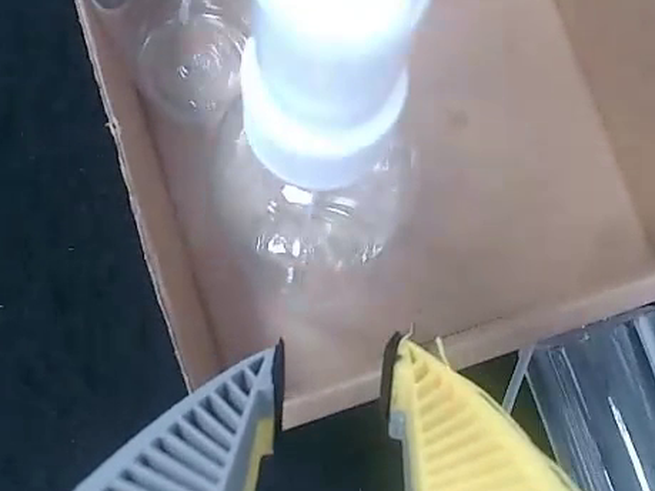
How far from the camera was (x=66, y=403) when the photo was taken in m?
0.203

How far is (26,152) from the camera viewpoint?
22.3 cm

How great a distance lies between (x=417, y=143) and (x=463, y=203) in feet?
0.088

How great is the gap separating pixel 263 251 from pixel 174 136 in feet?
0.165

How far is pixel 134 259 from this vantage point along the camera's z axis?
0.705ft

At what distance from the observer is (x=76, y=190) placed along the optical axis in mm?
220

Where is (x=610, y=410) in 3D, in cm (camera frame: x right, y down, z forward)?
(9.0, 5.3, 20.4)

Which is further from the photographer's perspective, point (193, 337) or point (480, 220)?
point (480, 220)

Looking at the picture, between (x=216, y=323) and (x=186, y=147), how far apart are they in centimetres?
6.1

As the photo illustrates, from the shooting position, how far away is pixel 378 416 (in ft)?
0.674

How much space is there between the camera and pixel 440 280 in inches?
8.58

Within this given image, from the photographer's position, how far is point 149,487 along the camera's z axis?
94mm

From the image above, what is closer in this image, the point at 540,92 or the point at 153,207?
the point at 153,207

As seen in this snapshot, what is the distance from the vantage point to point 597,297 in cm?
16.5

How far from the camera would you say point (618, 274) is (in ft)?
0.724

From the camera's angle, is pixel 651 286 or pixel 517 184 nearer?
pixel 651 286

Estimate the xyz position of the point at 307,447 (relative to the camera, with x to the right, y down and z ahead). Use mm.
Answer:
(-6, 64, 202)

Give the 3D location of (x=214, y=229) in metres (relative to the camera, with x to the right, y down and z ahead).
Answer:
(-0.038, -0.005, 0.220)

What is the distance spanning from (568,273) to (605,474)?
0.066 metres

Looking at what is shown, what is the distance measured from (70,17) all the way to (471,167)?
0.494ft

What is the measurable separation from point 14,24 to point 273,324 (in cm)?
13.9
